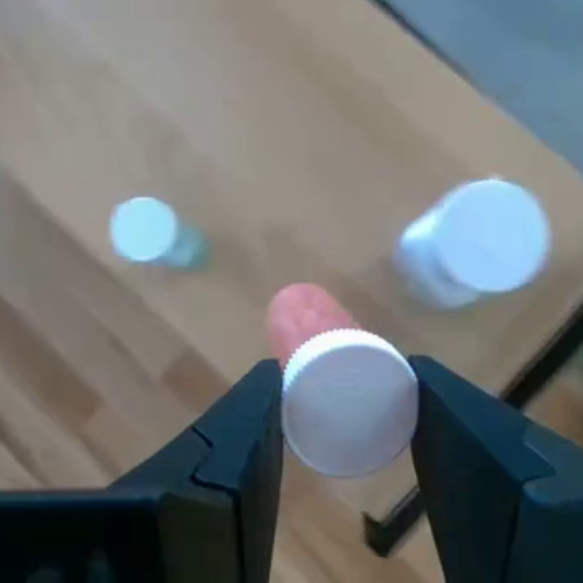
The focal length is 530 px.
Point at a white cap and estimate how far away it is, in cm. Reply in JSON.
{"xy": [350, 381], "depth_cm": 9.3}
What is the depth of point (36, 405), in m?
0.429
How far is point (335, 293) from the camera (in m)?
0.270
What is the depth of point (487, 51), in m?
1.210
